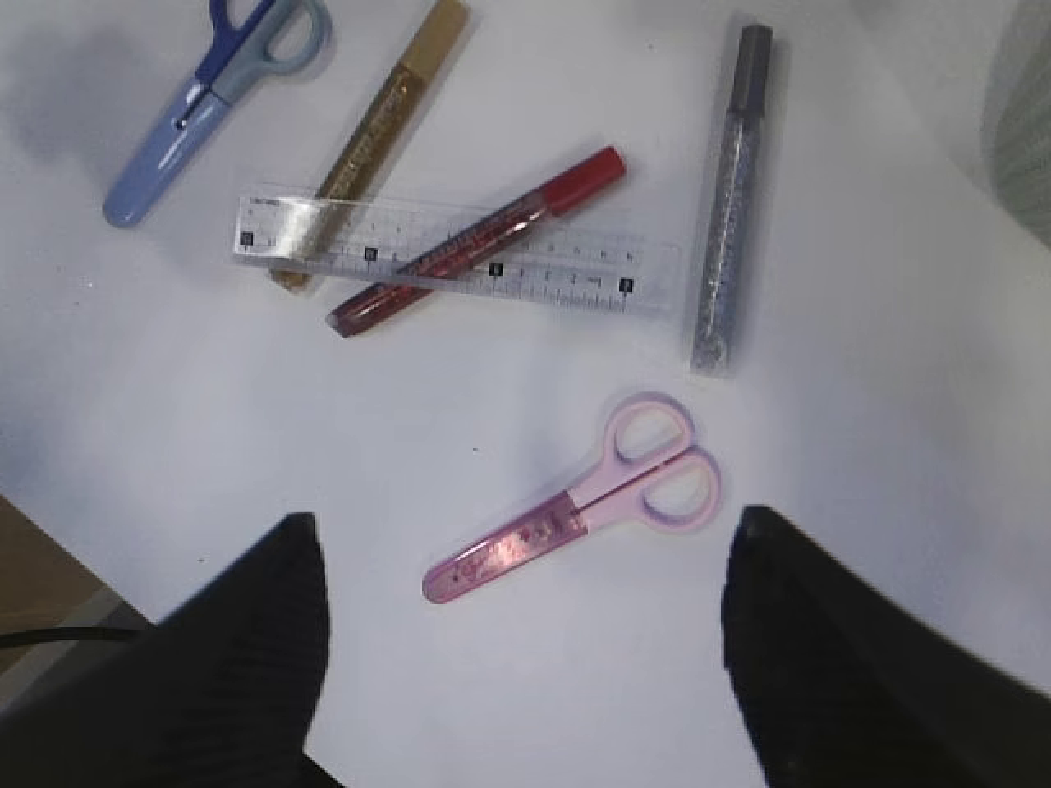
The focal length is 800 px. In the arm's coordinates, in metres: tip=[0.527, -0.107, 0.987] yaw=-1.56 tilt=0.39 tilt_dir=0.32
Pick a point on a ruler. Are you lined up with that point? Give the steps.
Ruler: at (564, 266)
Spot straight below the gripper: (576, 401)
Offset right in the picture ≈ -0.003 m
Offset up in the picture ≈ 0.052 m
Picture right, in the arm's axes = (cos(yaw), sin(yaw)) = (cos(-1.56), sin(-1.56)) = (0.011, -1.000)
Picture up, in the arm's axes = (-sin(yaw), cos(yaw)) = (1.000, 0.011)
Move = offset right * picture right + offset up * picture up = -0.003 * (0.011, -1.000) + 0.052 * (1.000, 0.011) = (0.052, 0.004) m
New position = tip + move = (0.527, -0.107) + (0.052, 0.004) = (0.579, -0.103) m
Distance to move = sqrt(0.052^2 + 0.004^2) = 0.052 m
Lined up (within 0.02 m)? 0.052 >= 0.02, so no
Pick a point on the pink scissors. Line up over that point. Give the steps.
Pink scissors: at (614, 488)
Spot straight below the gripper: (576, 401)
Offset right in the picture ≈ 0.016 m
Offset up in the picture ≈ -0.032 m
Picture right, in the arm's axes = (cos(yaw), sin(yaw)) = (cos(-1.56), sin(-1.56)) = (0.011, -1.000)
Picture up, in the arm's axes = (-sin(yaw), cos(yaw)) = (1.000, 0.011)
Move = offset right * picture right + offset up * picture up = 0.016 * (0.011, -1.000) + (-0.032) * (1.000, 0.011) = (-0.032, -0.016) m
New position = tip + move = (0.527, -0.107) + (-0.032, -0.016) = (0.495, -0.123) m
Distance to move = sqrt((-0.032)^2 + (-0.016)^2) = 0.036 m
Lined up before moving (within 0.02 m)? 0.036 >= 0.02, so no
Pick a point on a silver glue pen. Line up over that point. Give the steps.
Silver glue pen: at (739, 151)
Spot straight below the gripper: (576, 401)
Offset right in the picture ≈ 0.062 m
Offset up in the picture ≈ 0.094 m
Picture right, in the arm's axes = (cos(yaw), sin(yaw)) = (cos(-1.56), sin(-1.56)) = (0.011, -1.000)
Picture up, in the arm's axes = (-sin(yaw), cos(yaw)) = (1.000, 0.011)
Move = offset right * picture right + offset up * picture up = 0.062 * (0.011, -1.000) + 0.094 * (1.000, 0.011) = (0.095, -0.061) m
New position = tip + move = (0.527, -0.107) + (0.095, -0.061) = (0.622, -0.168) m
Distance to move = sqrt(0.095^2 + (-0.061)^2) = 0.113 m
Lined up before moving (within 0.02 m)? 0.113 >= 0.02, so no
